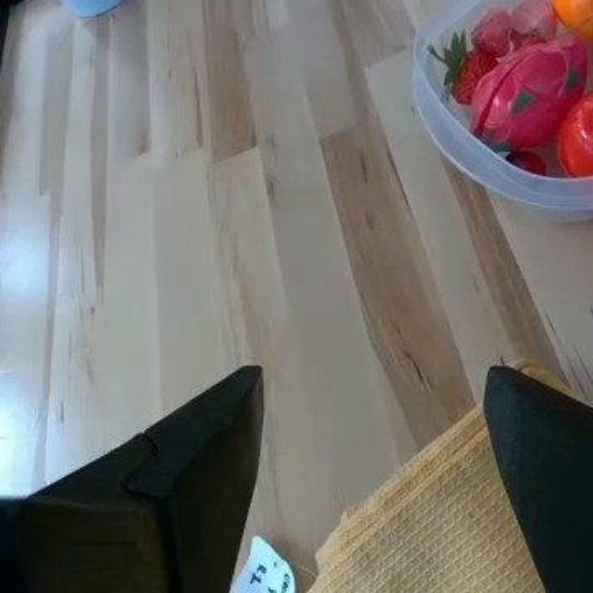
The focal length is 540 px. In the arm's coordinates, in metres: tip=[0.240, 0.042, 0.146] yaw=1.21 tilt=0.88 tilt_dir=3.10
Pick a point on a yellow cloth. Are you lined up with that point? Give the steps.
Yellow cloth: at (429, 537)
Where the gripper would land if lowered vertically: (472, 481)
Error right in the picture ≈ -0.020 m
Error up in the picture ≈ -0.020 m
Picture right, in the arm's axes = (cos(yaw), sin(yaw)) = (cos(1.21), sin(1.21)) = (0.353, 0.936)
Picture up, in the arm's axes = (-sin(yaw), cos(yaw)) = (-0.936, 0.353)
Move = error right * picture right + error up * picture up = -0.020 * (0.353, 0.936) + (-0.020) * (-0.936, 0.353) = (0.012, -0.026) m
Target = tip + move = (0.240, 0.042) + (0.012, -0.026) = (0.252, 0.016) m
Distance to move = sqrt(0.012^2 + (-0.026)^2) = 0.029 m
Lined up (within 0.02 m)? 0.029 >= 0.02, so no
